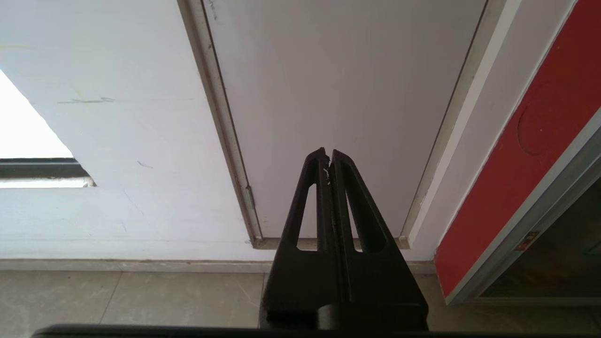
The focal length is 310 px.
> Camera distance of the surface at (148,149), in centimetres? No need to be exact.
About 81 centimetres.
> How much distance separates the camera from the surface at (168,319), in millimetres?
About 1098 millimetres.
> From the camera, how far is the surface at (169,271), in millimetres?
About 1239 millimetres.
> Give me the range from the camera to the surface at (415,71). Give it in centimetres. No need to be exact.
About 65 centimetres.
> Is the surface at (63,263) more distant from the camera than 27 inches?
Yes.
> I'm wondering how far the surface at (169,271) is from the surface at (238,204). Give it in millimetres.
About 535 millimetres.
